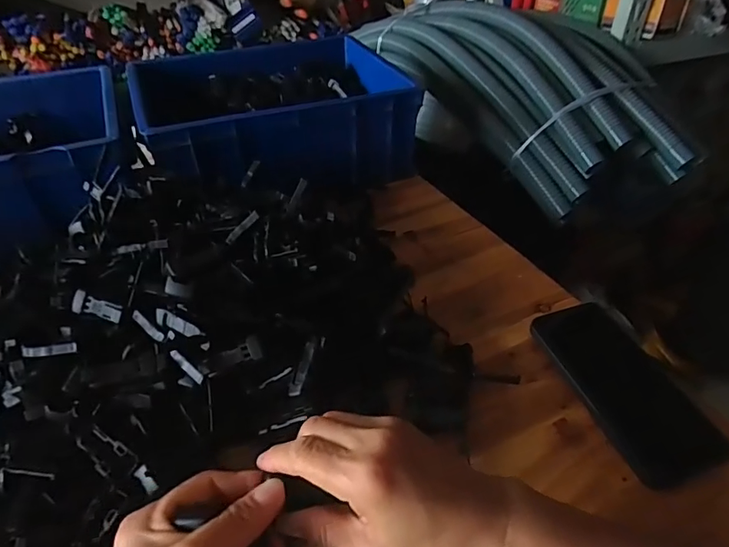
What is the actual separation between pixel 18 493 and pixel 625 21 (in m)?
0.975

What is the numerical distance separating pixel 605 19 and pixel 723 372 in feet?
2.700

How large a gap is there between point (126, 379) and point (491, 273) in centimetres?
35.9

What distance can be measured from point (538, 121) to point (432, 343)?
17.44 inches

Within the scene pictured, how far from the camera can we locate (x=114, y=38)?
156.8 cm

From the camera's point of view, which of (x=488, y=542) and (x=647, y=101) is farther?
(x=647, y=101)

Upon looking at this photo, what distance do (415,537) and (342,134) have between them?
0.472 m

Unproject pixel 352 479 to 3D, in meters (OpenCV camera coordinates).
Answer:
(-0.006, 0.101, 0.238)

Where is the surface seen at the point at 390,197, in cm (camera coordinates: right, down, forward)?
(3.5, -9.7, 62.1)

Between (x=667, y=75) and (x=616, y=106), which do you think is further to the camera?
(x=667, y=75)

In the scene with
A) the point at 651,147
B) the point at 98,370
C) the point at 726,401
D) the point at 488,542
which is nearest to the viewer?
the point at 488,542

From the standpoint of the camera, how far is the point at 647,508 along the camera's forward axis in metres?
0.322

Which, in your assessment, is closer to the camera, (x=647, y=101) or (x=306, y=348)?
(x=306, y=348)

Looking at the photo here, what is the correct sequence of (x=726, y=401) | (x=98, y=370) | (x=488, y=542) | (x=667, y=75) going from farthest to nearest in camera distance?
(x=726, y=401) > (x=667, y=75) > (x=98, y=370) > (x=488, y=542)

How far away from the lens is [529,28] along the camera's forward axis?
2.397 ft

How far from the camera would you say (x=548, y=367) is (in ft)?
1.359

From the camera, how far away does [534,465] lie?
1.154ft

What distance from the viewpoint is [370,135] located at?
0.609m

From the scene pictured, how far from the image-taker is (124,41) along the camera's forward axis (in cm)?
158.2

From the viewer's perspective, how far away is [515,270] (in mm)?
522

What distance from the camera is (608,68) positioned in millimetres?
719

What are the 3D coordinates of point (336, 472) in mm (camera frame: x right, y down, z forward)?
(-14, 99, 241)

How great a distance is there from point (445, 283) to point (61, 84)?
0.621 meters
